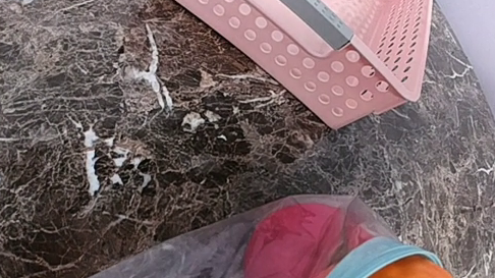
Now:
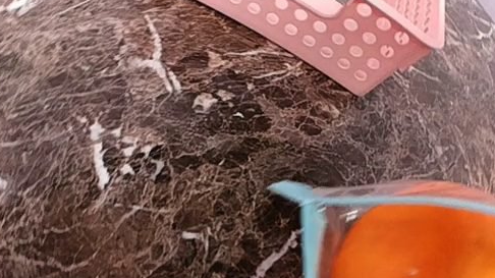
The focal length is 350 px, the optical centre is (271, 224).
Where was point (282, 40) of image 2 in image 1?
[271, 68]
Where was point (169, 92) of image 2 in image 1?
[161, 107]
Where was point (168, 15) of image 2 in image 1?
[168, 28]
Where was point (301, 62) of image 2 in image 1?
[285, 91]
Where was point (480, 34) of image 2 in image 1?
[454, 73]
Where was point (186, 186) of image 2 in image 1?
[169, 201]
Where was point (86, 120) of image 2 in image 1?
[81, 125]
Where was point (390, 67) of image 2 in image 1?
[366, 109]
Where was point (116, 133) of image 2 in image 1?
[109, 143]
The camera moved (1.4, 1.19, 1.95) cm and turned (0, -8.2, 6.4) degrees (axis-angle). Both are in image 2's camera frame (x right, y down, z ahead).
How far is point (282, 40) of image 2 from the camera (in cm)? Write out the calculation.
Match in image 1: (271, 68)
Lens distortion: too large to triangulate
Estimated depth ≈ 22.4 cm
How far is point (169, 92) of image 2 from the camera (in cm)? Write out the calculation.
Match in image 1: (161, 107)
Lens distortion: too large to triangulate
Estimated depth ≈ 19.1 cm
